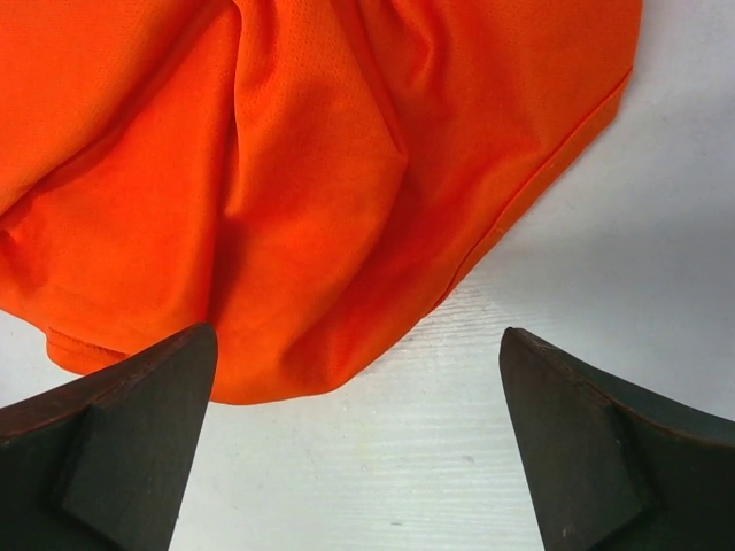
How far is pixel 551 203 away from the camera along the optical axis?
18.3 cm

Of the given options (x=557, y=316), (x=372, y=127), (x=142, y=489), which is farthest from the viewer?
(x=557, y=316)

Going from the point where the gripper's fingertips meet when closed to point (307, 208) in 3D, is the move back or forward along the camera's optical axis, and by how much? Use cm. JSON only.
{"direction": "forward", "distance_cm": 3.5}

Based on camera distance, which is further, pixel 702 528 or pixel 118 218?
pixel 118 218

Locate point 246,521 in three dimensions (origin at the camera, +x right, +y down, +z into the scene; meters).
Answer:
(-0.068, 0.139, 0.279)

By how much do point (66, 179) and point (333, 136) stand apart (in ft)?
0.427

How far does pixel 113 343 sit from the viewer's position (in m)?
0.218

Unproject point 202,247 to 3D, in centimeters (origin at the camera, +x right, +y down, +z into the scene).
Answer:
(-6.5, -1.1, 19.6)

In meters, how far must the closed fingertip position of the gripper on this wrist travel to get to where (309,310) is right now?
0.047

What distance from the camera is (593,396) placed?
0.296 ft

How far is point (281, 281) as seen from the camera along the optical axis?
20.2cm

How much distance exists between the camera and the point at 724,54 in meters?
0.154

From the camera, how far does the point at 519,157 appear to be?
16.6cm

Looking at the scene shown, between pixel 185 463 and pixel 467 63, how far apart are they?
14.8 cm

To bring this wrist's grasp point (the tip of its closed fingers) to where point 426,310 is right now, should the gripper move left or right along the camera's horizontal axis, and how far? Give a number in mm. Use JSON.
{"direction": "right", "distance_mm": 26}

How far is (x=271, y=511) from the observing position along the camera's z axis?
0.271 metres

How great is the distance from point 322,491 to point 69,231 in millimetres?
174

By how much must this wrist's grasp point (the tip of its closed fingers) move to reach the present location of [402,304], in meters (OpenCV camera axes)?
(0.017, -0.007, 0.045)

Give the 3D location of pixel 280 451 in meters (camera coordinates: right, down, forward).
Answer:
(-0.045, 0.091, 0.258)

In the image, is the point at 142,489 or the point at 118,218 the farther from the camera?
the point at 118,218

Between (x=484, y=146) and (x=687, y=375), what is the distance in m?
0.113

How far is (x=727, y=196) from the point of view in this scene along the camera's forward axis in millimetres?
163

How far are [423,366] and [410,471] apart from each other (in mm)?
55

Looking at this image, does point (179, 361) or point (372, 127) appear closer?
point (179, 361)

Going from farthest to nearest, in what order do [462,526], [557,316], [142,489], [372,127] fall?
[462,526], [557,316], [372,127], [142,489]

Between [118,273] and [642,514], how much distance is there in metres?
0.205

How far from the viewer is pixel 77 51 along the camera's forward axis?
0.573ft
